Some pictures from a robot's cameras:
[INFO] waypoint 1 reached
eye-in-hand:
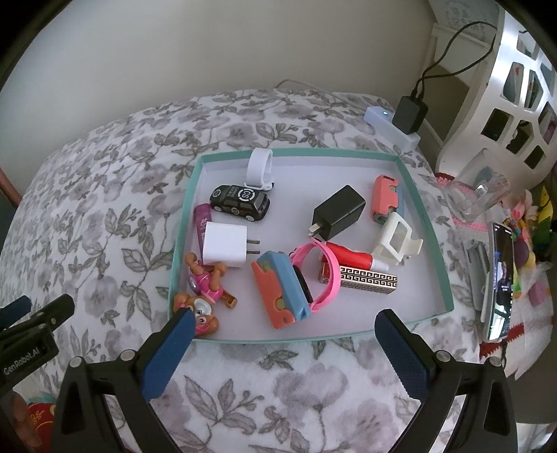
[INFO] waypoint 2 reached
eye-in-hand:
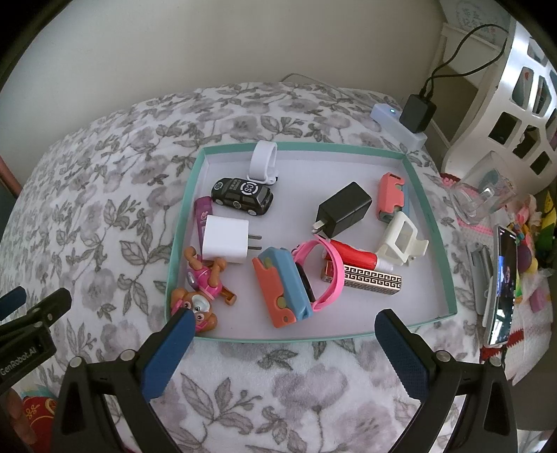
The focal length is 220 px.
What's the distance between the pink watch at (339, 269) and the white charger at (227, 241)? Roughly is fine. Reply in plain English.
It comes to 10 cm.
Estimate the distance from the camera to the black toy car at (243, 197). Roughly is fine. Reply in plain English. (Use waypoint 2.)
The black toy car at (243, 197) sits about 23 cm away.
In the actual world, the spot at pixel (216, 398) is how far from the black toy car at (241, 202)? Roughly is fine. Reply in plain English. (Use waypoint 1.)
Around 21 cm.
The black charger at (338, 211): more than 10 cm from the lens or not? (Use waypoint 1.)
Yes.
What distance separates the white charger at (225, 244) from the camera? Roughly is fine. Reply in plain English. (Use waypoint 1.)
Roughly 20 cm.
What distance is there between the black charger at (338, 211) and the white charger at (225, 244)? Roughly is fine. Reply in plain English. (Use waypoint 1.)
~11 cm
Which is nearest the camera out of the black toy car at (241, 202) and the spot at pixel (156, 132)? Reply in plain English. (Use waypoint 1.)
Looks like the black toy car at (241, 202).
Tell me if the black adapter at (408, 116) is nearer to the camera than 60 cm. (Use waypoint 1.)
Yes.
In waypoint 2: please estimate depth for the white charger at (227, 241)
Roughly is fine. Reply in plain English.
19 cm from the camera.
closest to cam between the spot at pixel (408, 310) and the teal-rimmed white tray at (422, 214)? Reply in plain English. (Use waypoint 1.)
The nearer one is the spot at pixel (408, 310).
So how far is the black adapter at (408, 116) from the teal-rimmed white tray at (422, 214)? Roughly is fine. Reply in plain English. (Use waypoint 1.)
About 19 cm apart.
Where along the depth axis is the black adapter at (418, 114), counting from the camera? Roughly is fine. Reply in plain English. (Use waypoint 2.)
27 cm from the camera.
